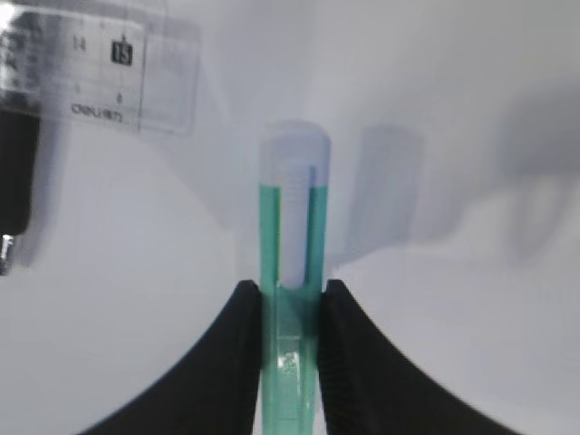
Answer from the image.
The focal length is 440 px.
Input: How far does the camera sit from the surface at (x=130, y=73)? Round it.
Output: Around 12 centimeters
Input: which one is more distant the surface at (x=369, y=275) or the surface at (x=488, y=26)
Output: The surface at (x=369, y=275)
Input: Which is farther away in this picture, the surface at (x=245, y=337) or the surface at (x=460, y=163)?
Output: The surface at (x=460, y=163)
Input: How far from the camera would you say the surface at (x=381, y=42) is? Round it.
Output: Around 12 centimeters
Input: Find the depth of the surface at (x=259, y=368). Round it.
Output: Around 11 centimeters
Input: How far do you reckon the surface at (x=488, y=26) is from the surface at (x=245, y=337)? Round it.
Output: Around 10 centimeters
